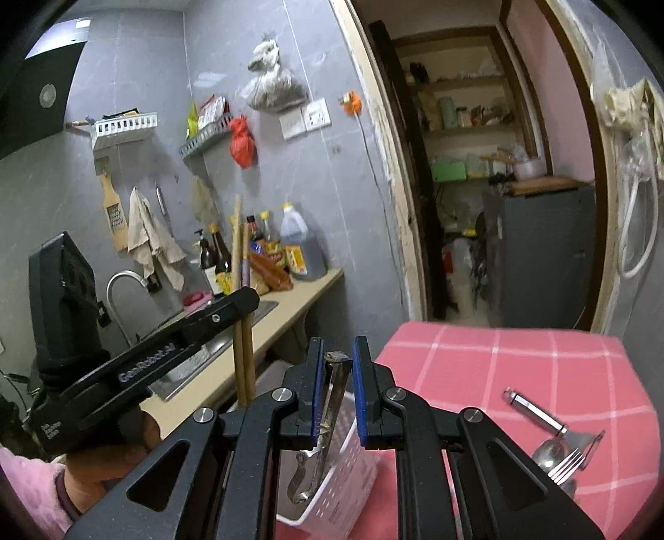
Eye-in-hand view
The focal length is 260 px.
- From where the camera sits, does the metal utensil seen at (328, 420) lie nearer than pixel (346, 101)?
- yes
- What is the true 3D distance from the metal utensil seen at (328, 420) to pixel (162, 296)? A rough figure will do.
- 925 millimeters
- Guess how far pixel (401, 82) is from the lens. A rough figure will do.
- 1180 millimeters
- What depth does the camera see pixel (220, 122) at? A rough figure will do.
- 727 millimeters
